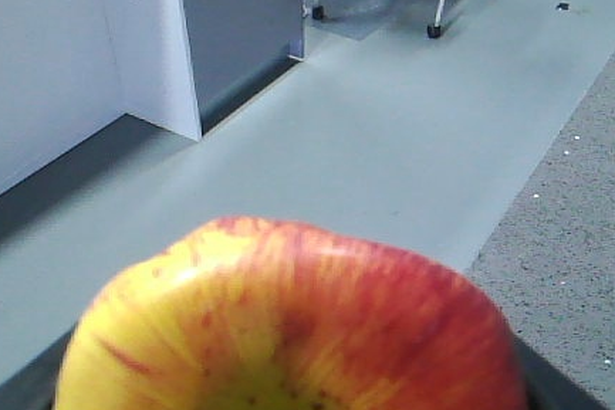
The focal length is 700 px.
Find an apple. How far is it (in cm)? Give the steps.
Position in the image: (284, 390)
Opposite edges: (57, 389), (524, 389)
Size in pixels = 524 - 57 = 467 px
Real size: about 5.8 cm
Depth = focal length * real size / size in pixels = 700 * 5.8 / 467 = 8.7 cm
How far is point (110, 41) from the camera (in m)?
2.204
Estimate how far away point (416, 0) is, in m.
3.013
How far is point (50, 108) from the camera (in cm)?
210.0
